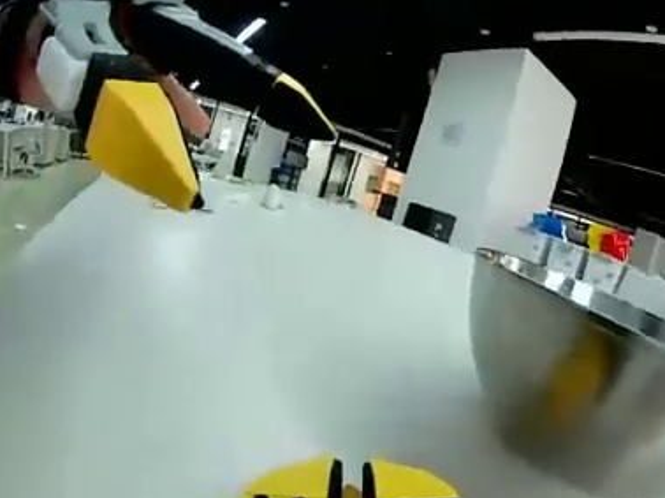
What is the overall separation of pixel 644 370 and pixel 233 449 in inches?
5.46

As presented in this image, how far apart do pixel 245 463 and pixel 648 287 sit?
4.621 feet

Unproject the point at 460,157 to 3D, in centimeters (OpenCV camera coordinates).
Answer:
(106.9, -79.4, 296.1)

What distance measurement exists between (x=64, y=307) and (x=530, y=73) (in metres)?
3.39

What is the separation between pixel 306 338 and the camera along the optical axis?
0.23 m

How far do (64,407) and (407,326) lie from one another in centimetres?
26.8

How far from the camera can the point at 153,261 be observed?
290 mm

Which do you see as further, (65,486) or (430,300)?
(430,300)

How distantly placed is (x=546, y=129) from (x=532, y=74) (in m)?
0.53

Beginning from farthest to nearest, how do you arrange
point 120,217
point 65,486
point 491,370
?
point 120,217 → point 491,370 → point 65,486

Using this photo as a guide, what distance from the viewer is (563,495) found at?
0.395 ft

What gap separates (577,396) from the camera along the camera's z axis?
91 millimetres

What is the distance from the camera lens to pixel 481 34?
282.8 cm

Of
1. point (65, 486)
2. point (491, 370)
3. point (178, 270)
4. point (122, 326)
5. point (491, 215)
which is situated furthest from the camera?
point (491, 215)

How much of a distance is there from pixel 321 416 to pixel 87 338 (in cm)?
12.2

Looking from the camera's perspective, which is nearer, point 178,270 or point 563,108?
point 178,270

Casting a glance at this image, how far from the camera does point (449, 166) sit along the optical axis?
3.04 metres

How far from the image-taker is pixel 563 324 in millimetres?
96

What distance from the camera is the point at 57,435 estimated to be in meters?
0.09

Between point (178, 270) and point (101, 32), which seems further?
point (178, 270)

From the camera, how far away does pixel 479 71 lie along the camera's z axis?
2901mm

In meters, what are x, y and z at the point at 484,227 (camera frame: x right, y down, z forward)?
(1.188, -0.181, 2.740)

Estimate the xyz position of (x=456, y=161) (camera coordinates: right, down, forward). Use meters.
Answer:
(1.046, -0.767, 2.991)
